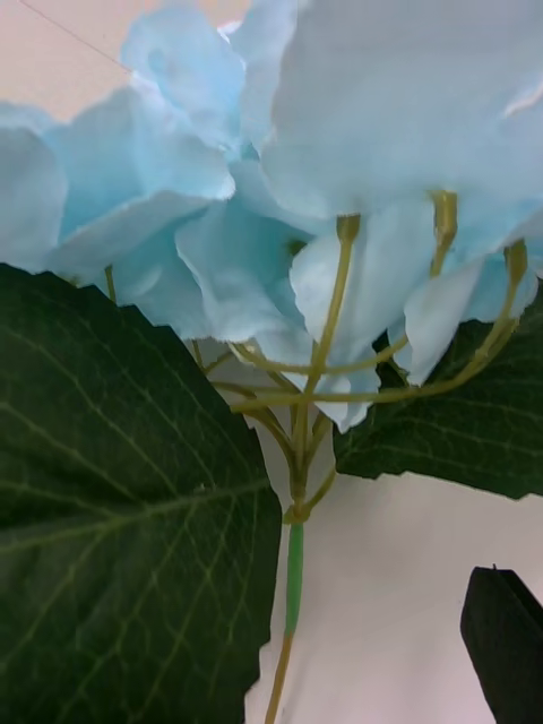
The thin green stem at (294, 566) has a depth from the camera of 13.9cm.
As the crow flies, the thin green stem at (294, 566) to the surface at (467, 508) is 5.9cm.
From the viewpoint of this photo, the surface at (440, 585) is 14.3cm away.
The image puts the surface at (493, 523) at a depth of 14.4cm.
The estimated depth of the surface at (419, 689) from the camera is 14.3cm.
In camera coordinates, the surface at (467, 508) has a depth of 14.3cm.
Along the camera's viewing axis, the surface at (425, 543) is 14.3cm out.
